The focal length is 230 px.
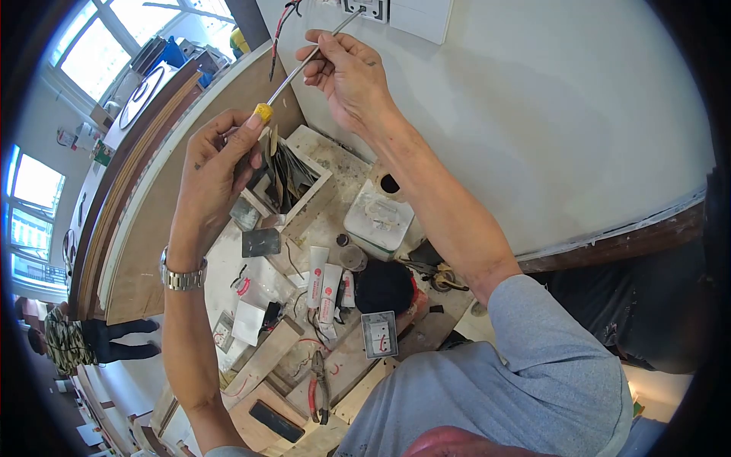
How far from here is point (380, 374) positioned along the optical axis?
1.758 feet

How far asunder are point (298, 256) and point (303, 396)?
40.6 cm

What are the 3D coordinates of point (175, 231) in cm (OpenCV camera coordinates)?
(-19.0, 0.5, 17.5)

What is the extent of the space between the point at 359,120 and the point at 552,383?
1.095ft

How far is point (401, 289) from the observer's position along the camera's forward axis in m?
0.554

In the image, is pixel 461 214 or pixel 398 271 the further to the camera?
pixel 398 271

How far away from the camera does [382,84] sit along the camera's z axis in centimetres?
22.0

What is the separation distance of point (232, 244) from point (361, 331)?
445 mm

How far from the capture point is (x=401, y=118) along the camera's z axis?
232 mm

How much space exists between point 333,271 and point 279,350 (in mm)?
268

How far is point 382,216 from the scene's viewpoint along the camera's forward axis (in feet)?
1.356

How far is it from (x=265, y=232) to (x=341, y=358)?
40.6cm

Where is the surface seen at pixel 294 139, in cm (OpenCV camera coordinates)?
(-24.5, -29.5, 73.1)

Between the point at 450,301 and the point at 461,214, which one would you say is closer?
the point at 461,214

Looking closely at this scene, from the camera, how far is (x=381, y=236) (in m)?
0.405

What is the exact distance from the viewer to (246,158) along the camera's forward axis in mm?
228

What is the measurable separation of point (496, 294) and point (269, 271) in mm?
549

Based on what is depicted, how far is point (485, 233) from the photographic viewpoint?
27.5 cm

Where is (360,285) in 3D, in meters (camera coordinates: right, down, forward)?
(-0.015, 0.153, 0.594)

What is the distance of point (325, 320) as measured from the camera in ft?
1.877
